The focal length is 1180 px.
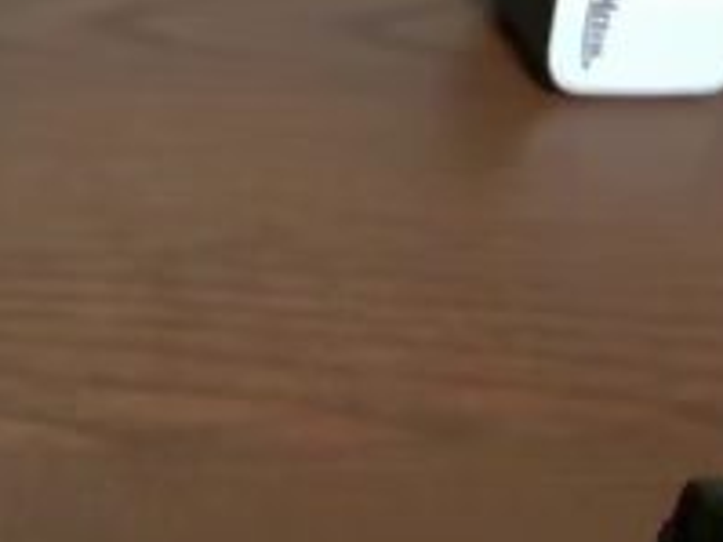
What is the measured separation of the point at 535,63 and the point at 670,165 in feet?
0.257

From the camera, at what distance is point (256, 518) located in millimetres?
320

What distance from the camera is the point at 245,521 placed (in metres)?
0.318

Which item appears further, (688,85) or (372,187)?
(688,85)

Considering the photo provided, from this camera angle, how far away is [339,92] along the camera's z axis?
0.500 metres

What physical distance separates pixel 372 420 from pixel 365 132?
0.509 ft

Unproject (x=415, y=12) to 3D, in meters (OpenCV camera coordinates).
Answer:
(0.024, -0.122, 0.570)

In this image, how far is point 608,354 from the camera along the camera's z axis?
0.397 metres

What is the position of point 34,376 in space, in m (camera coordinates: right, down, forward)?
(-0.095, 0.032, 0.341)

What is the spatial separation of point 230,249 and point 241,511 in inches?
4.38

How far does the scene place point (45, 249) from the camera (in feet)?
1.270

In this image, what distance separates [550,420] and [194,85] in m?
0.203

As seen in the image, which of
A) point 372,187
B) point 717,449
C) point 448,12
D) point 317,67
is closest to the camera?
point 717,449

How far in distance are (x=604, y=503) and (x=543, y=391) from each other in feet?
0.137

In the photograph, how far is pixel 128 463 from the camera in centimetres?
32.4

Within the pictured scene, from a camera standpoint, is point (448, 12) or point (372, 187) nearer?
point (372, 187)

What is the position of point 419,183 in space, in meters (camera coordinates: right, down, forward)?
(0.020, -0.033, 0.455)

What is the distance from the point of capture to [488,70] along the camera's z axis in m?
0.534

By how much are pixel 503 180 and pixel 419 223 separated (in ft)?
0.156

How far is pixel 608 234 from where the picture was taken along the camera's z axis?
0.449 m

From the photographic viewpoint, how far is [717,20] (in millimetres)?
515

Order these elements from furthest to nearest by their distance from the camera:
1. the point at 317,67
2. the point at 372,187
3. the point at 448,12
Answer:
the point at 448,12, the point at 317,67, the point at 372,187

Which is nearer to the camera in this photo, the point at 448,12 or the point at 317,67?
the point at 317,67
